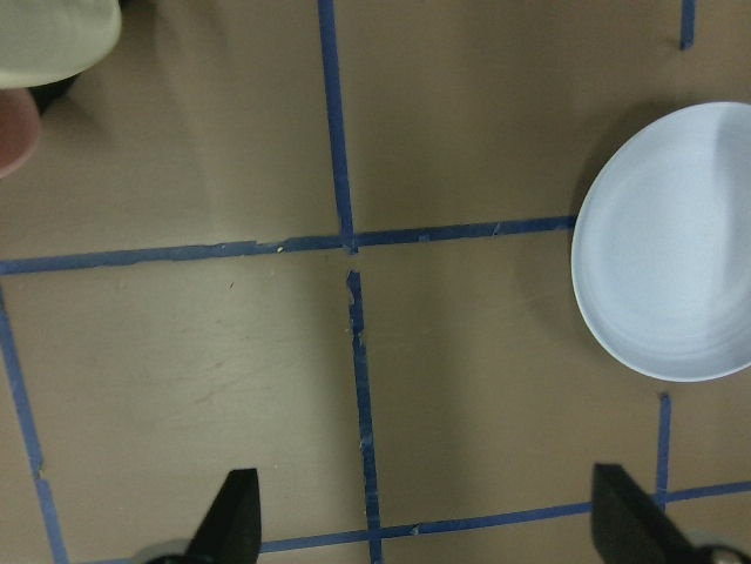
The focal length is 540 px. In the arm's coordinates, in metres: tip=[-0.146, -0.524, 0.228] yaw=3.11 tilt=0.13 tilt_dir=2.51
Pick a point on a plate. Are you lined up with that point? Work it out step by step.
Plate: at (661, 253)
Spot straight below the gripper: (363, 304)
Error right in the picture ≈ 0.220 m
Error up in the picture ≈ 0.031 m
Picture right, in the arm's axes = (cos(yaw), sin(yaw)) = (cos(3.11), sin(3.11)) = (-1.000, 0.032)
Picture up, in the arm's axes = (-sin(yaw), cos(yaw)) = (-0.032, -1.000)
Move = error right × picture right + error up × picture up = 0.220 × (-1.000, 0.032) + 0.031 × (-0.032, -1.000) = (-0.221, -0.024) m
Target = tip + move = (-0.146, -0.524) + (-0.221, -0.024) = (-0.367, -0.548) m
Length of the move = √((-0.221)² + (-0.024)²) = 0.222 m
Lined up (within 0.02 m)? 0.222 ≥ 0.02, so no
